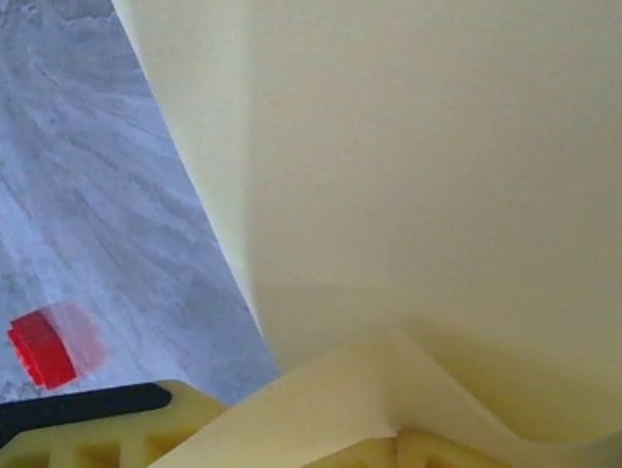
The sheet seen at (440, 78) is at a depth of 62 mm.
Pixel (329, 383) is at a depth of 92 mm.
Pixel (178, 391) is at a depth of 123 mm.
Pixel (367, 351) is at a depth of 89 mm.
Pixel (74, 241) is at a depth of 260 mm.
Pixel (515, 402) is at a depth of 71 mm.
